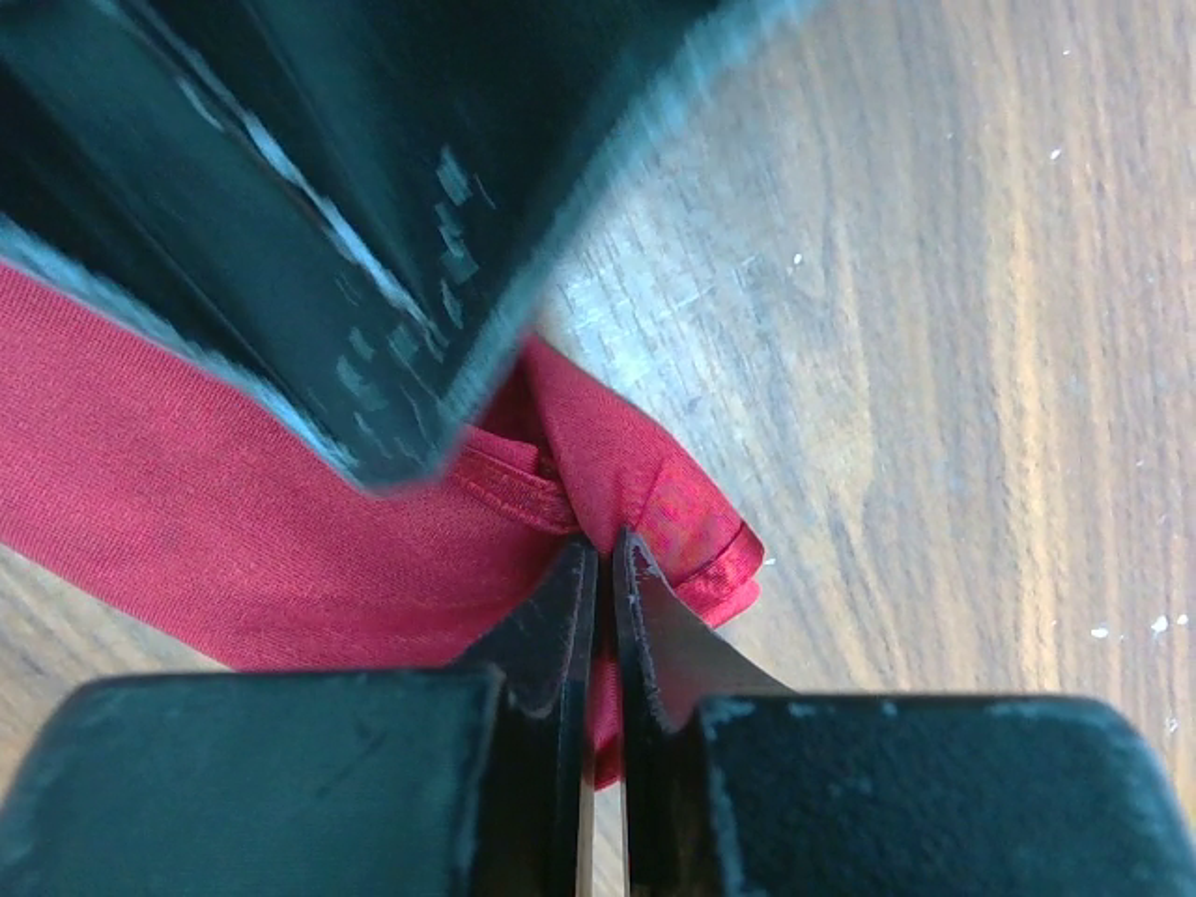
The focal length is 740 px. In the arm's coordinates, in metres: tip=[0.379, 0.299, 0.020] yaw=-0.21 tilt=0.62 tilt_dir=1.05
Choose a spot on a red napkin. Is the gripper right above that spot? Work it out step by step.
Red napkin: pixel (152, 484)
Going straight down, the gripper lands at: (600, 538)
Offset right in the image ~ -0.083 m
Offset up in the image ~ 0.018 m
Image right, in the arm's axes = (cos(yaw), sin(yaw)) = (cos(-0.21), sin(-0.21)) = (0.978, -0.208)
Image up, in the arm's axes = (-sin(yaw), cos(yaw)) = (0.208, 0.978)
Move = offset right * image right + offset up * image up = -0.083 * (0.978, -0.208) + 0.018 * (0.208, 0.978) = (-0.077, 0.035) m
Target = tip + move = (0.379, 0.299) + (-0.077, 0.035) = (0.302, 0.334) m
Distance to move = sqrt((-0.077)**2 + 0.035**2) = 0.085 m
Lined up (within 0.02 m)? 0.085 >= 0.02, so no
